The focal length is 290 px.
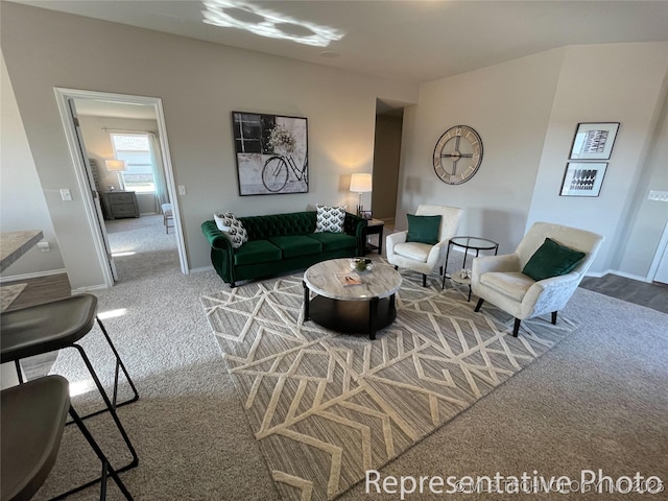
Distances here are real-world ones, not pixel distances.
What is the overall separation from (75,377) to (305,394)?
1724mm

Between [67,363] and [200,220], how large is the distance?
2176 millimetres

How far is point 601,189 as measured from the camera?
3732 millimetres

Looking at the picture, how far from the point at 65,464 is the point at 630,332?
14.8ft

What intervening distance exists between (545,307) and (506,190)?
2354 millimetres

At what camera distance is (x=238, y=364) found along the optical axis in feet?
7.41

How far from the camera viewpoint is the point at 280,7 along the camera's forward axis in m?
2.67

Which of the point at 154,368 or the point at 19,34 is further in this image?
the point at 19,34

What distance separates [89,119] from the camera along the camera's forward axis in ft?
23.4

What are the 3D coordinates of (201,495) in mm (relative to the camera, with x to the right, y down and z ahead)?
(-650, 1205, 1406)

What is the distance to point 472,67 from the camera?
169 inches

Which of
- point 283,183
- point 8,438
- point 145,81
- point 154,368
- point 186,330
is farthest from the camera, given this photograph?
point 283,183

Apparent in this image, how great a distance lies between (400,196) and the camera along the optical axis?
6113mm

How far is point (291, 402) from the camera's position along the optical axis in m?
1.93

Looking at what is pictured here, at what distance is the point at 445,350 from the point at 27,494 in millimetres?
2471

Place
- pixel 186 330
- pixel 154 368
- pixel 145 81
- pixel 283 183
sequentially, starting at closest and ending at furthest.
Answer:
pixel 154 368
pixel 186 330
pixel 145 81
pixel 283 183

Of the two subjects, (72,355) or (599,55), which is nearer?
(72,355)

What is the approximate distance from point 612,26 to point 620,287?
3048mm

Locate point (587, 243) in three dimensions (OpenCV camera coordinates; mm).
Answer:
(2332, -63, 2633)

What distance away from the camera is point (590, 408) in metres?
1.92

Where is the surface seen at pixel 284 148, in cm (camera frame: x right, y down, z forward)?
(-74, -151, 425)

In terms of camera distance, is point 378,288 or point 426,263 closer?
point 378,288

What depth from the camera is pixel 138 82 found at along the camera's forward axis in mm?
3260
